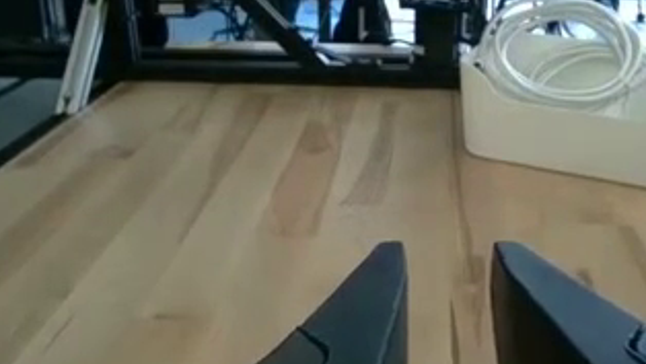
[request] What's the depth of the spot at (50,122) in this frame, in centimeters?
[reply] It's about 66.8 cm away.
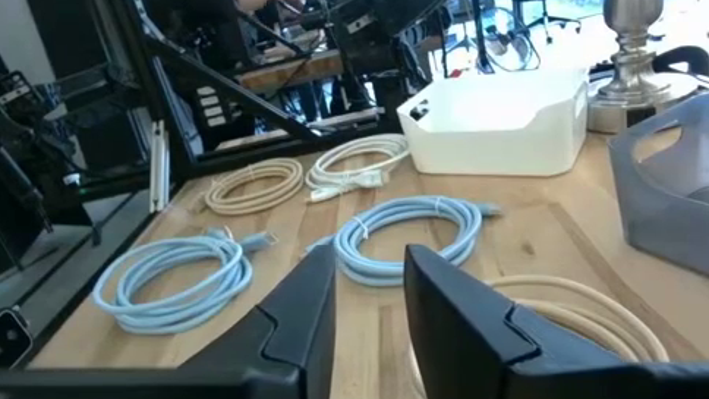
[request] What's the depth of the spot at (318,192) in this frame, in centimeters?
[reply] It's about 59.5 cm away.
